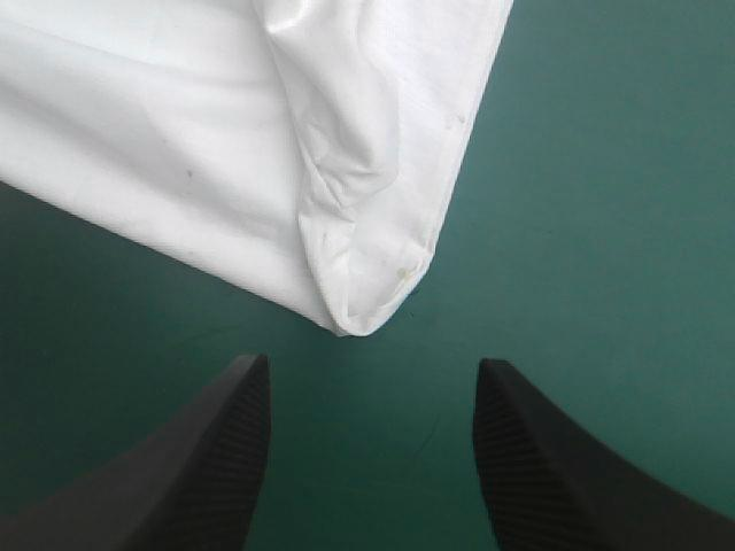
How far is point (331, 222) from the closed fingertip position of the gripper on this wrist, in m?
0.142

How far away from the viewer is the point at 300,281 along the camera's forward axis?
25.8cm

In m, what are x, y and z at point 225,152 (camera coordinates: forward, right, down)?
(0.249, -0.062, -0.042)

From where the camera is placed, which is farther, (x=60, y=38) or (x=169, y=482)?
(x=60, y=38)

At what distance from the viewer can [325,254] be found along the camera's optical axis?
0.838ft

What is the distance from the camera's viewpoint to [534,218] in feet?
0.866

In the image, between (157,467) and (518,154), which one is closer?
(157,467)

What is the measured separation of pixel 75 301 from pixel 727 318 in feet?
0.993

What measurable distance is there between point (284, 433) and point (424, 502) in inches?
2.97

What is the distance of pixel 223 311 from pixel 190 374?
3.3 centimetres

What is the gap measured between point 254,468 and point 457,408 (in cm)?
17.6

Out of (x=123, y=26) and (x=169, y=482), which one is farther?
(x=123, y=26)

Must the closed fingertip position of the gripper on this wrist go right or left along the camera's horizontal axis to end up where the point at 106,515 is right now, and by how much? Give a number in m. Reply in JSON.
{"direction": "left", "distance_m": 0.031}

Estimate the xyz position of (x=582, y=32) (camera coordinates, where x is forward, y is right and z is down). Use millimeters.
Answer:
(257, 97, -97)

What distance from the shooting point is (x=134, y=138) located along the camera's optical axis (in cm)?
24.5

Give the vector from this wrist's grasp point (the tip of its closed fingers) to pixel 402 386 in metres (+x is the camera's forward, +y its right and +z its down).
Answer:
(0.145, 0.016, 0.033)

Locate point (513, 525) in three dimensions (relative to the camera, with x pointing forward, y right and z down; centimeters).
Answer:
(9.6, 2.5, 4.6)

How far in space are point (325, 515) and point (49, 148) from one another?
8.13 inches

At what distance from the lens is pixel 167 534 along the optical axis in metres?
0.065

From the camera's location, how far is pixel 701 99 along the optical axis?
0.264m

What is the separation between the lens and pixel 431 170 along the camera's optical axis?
0.258 m

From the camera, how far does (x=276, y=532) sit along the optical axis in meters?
0.269

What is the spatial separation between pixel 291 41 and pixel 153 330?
139mm

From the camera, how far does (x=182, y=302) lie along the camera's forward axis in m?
0.255

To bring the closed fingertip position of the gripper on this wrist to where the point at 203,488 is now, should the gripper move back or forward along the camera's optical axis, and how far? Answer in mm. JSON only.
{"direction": "back", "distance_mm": 42}
